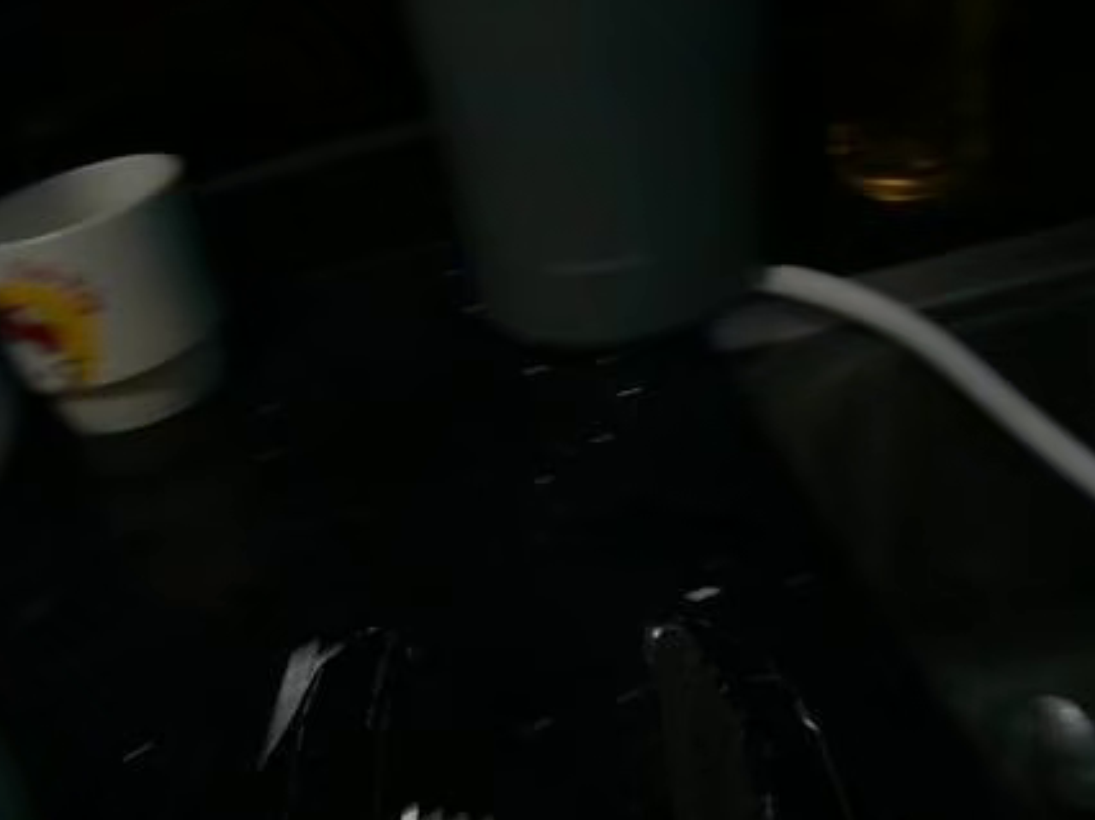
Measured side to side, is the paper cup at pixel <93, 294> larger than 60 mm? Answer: Yes
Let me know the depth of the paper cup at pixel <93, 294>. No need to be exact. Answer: Around 14 in.
